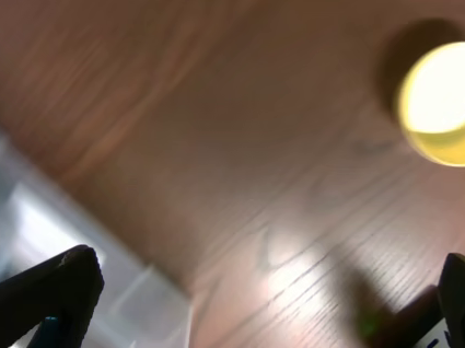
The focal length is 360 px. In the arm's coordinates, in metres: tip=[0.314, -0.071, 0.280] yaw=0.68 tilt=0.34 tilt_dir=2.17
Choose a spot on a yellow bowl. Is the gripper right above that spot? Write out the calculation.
Yellow bowl: at (463, 102)
Spot straight below the gripper: (258, 156)
Error right in the picture ~ 0.221 m
Error up in the picture ~ 0.060 m
Picture right, in the arm's axes = (cos(yaw), sin(yaw)) = (cos(0.68), sin(0.68)) = (0.778, 0.629)
Picture up, in the arm's axes = (-sin(yaw), cos(yaw)) = (-0.629, 0.778)
Move = error right * picture right + error up * picture up = 0.221 * (0.778, 0.629) + 0.060 * (-0.629, 0.778) = (0.134, 0.186) m
New position = tip + move = (0.314, -0.071) + (0.134, 0.186) = (0.448, 0.115) m
Distance to move = sqrt(0.134**2 + 0.186**2) = 0.229 m
Lined up (within 0.02 m)? 0.229 >= 0.02, so no
